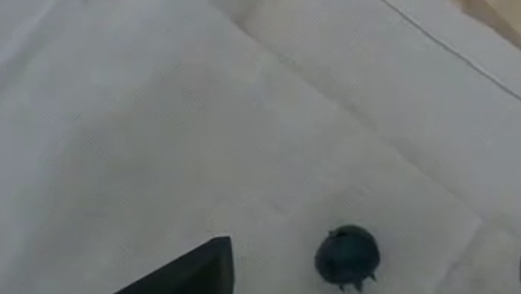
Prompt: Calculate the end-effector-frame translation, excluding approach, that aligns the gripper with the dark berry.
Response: left by 0.2 inches; down by 0.2 inches

